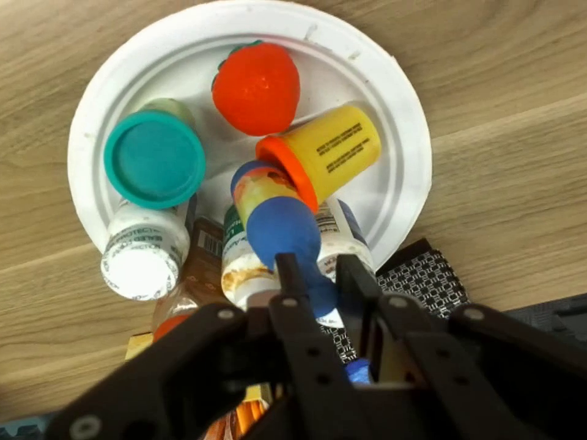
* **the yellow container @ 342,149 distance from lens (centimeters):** 23
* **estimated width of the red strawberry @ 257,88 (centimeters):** 5
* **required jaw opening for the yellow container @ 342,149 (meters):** 0.04
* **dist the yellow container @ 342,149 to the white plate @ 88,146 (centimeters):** 14
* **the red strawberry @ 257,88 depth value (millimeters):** 218
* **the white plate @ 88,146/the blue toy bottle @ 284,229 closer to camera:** blue toy bottle
